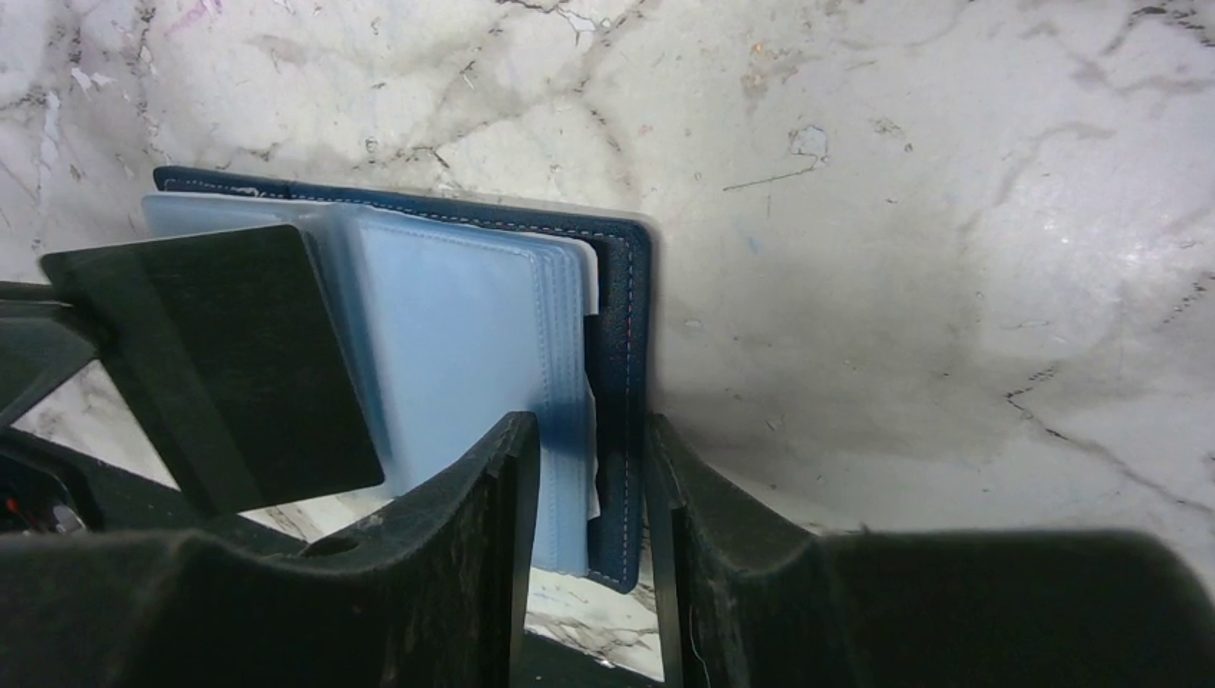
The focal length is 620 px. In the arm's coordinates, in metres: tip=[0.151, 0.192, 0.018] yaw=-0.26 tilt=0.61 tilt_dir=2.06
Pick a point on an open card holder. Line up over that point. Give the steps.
Open card holder: at (444, 330)
Spot straight below the gripper: (589, 426)
Offset right in the picture: about -0.038 m
Offset up in the picture: about 0.020 m
Picture right, in the arm's axes = (cos(yaw), sin(yaw)) = (cos(-0.26), sin(-0.26)) = (0.966, -0.257)
Picture up, in the arm's axes = (-sin(yaw), cos(yaw)) = (0.257, 0.966)
Move = offset right * picture right + offset up * picture up = -0.038 * (0.966, -0.257) + 0.020 * (0.257, 0.966) = (-0.032, 0.029) m
New position = tip + move = (0.151, 0.192) + (-0.032, 0.029) = (0.119, 0.221) m
Distance to move = sqrt((-0.032)^2 + 0.029^2) = 0.043 m
Lined up before moving (within 0.02 m)? 0.043 >= 0.02, so no
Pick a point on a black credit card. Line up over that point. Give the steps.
Black credit card: at (215, 357)
Spot straight below the gripper: (589, 426)
Offset right in the picture: about -0.091 m
Offset up in the picture: about 0.013 m
Picture right, in the arm's axes = (cos(yaw), sin(yaw)) = (cos(-0.26), sin(-0.26)) = (0.966, -0.257)
Picture up, in the arm's axes = (-sin(yaw), cos(yaw)) = (0.257, 0.966)
Move = offset right * picture right + offset up * picture up = -0.091 * (0.966, -0.257) + 0.013 * (0.257, 0.966) = (-0.085, 0.036) m
New position = tip + move = (0.151, 0.192) + (-0.085, 0.036) = (0.066, 0.228) m
Distance to move = sqrt((-0.085)^2 + 0.036^2) = 0.092 m
Lined up before moving (within 0.02 m)? 0.092 >= 0.02, so no
